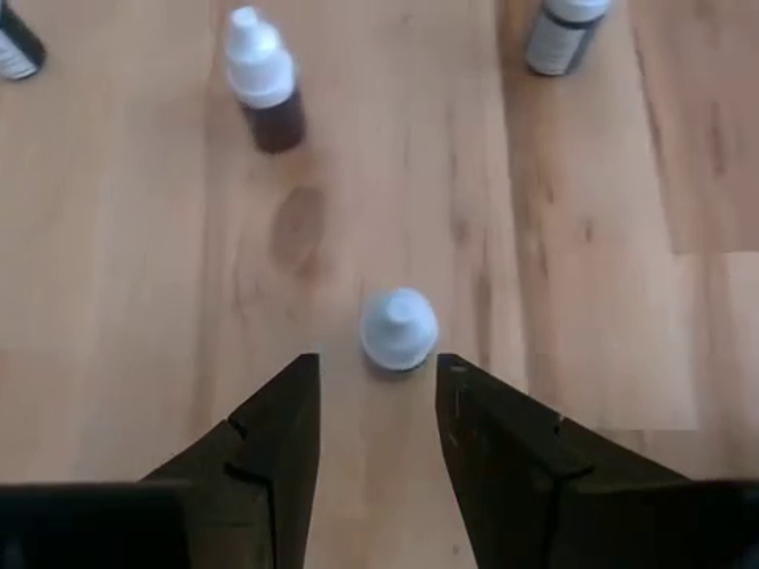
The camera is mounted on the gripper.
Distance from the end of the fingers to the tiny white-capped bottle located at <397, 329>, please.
Around 11 millimetres.

